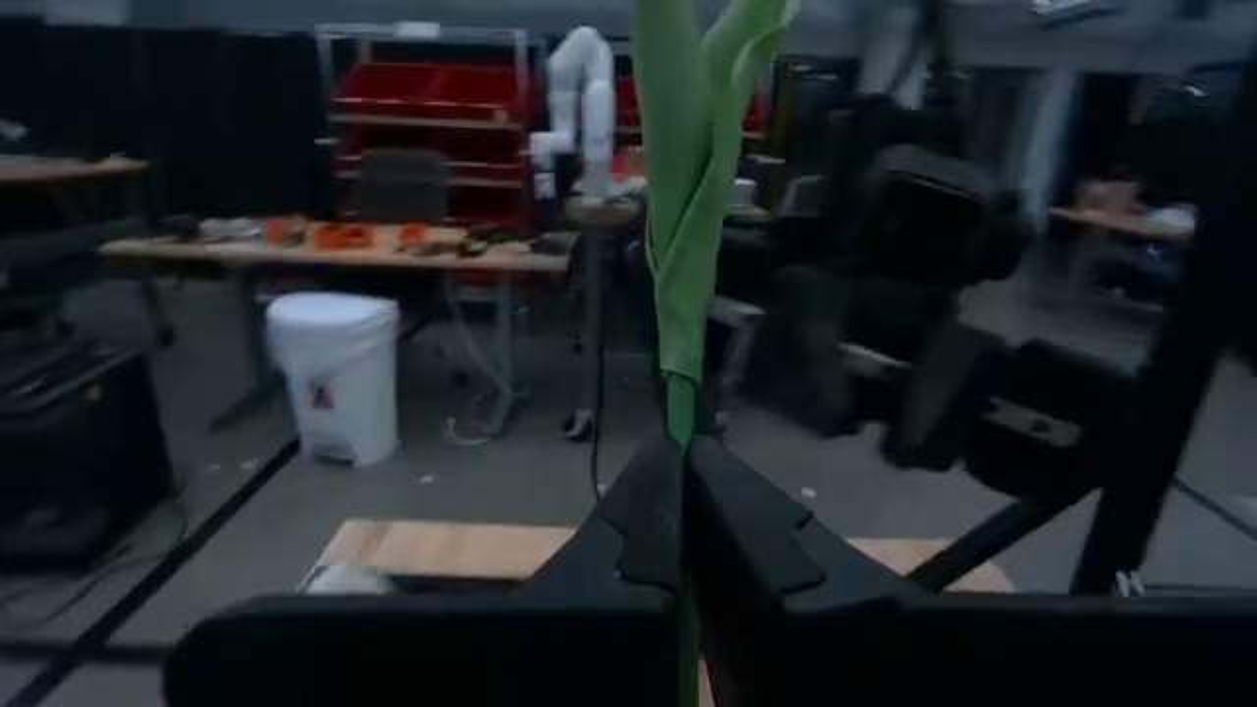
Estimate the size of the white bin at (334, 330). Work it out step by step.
Physical span ≈ 63.8 cm
Edges: (332, 293), (332, 458)
Span in the image = 458 - 293 = 165 px
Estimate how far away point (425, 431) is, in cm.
273.4
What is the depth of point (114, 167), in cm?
312.9
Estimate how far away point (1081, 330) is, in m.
4.415
